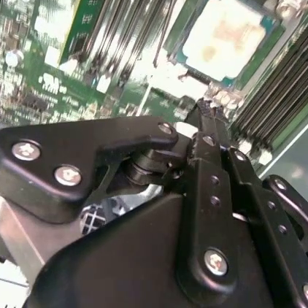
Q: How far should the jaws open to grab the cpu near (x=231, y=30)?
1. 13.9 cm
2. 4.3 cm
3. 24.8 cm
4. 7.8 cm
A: 2
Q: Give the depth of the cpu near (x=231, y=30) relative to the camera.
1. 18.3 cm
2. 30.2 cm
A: 1
